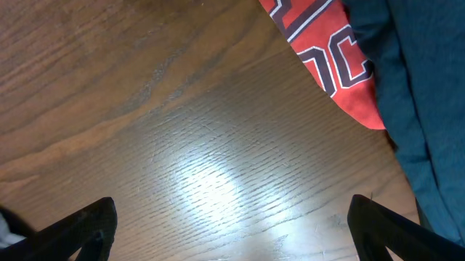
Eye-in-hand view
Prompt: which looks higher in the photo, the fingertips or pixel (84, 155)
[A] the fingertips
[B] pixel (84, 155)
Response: B

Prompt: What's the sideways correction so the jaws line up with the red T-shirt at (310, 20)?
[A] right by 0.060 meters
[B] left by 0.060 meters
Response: A

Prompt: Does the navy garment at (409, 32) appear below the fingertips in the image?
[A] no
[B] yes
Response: A

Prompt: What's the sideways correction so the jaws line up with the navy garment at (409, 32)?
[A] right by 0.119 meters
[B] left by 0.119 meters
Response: A

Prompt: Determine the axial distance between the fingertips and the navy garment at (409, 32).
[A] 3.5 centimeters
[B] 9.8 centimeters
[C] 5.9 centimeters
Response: B

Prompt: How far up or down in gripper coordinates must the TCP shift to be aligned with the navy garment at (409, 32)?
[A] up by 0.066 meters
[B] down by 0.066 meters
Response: A

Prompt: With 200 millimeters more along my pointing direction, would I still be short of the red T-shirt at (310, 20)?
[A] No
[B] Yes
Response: A

